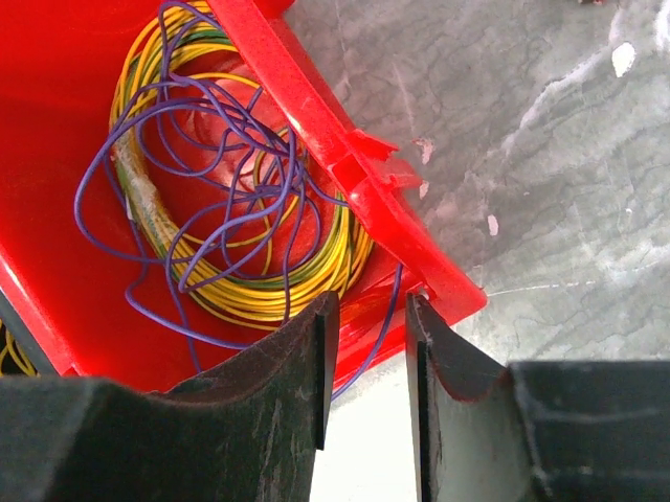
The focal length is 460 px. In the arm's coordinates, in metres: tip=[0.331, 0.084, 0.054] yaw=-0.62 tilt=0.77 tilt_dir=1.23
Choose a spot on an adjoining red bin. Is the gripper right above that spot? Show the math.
Adjoining red bin: pixel (30, 52)
Spot straight below the gripper: (393, 287)
Error right in the picture ~ -0.136 m
Error up in the picture ~ 0.090 m
Picture right, in the arm's axes = (cos(yaw), sin(yaw)) = (cos(-0.62), sin(-0.62)) = (0.814, -0.581)
Picture up, in the arm's axes = (-sin(yaw), cos(yaw)) = (0.581, 0.814)
Move = error right * picture right + error up * picture up = -0.136 * (0.814, -0.581) + 0.090 * (0.581, 0.814) = (-0.058, 0.152) m
New position = tip + move = (0.331, 0.084) + (-0.058, 0.152) = (0.273, 0.236) m
Distance to move = sqrt((-0.058)**2 + 0.152**2) = 0.163 m
Lined up (within 0.02 m)? 0.163 >= 0.02, so no
